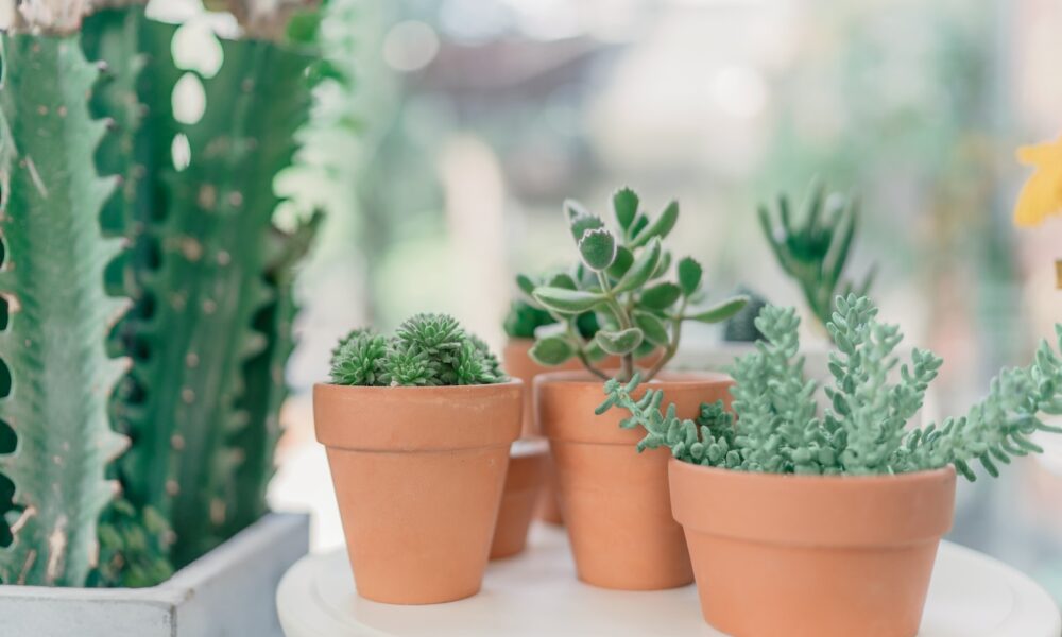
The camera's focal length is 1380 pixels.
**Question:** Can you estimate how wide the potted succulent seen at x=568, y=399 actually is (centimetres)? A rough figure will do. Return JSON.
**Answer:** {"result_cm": 8}

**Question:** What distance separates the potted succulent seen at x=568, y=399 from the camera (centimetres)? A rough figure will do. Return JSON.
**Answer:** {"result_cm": 57}

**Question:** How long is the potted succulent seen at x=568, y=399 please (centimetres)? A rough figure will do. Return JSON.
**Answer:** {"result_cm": 17}

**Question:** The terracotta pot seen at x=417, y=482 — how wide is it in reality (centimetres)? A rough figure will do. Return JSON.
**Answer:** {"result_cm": 9}

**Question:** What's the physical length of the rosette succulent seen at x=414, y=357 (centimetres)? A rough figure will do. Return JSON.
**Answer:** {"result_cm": 7}

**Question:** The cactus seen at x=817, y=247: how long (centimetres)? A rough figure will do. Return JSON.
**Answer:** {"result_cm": 8}

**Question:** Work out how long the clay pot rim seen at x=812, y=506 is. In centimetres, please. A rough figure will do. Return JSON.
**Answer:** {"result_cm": 10}

